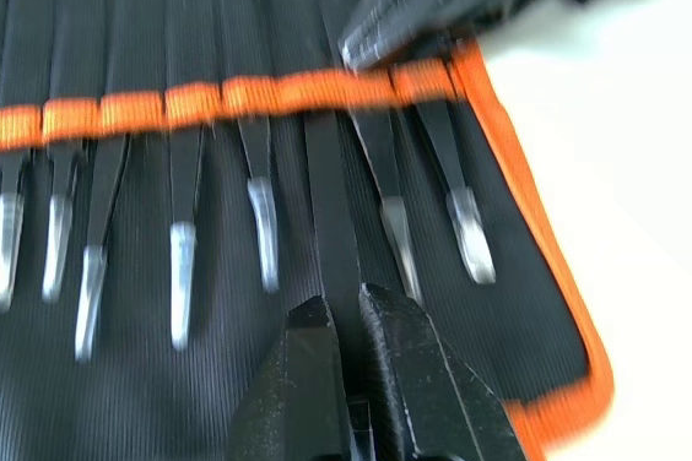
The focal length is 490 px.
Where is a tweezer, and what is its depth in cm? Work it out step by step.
Position in the image: (112, 150)
Opposite edges: (75, 355), (114, 138)
Size in the image = √((114 − 75)² + (355 − 138)²) = 220 px
Actual size ≈ 5.4 cm
Depth = focal length × actual size / size in the image = 490 × 5.4 / 220 = 12.0 cm
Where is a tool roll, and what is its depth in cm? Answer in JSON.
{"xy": [156, 171], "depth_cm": 11.9}
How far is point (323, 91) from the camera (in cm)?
12.4
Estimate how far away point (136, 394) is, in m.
0.101
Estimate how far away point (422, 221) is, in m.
0.116
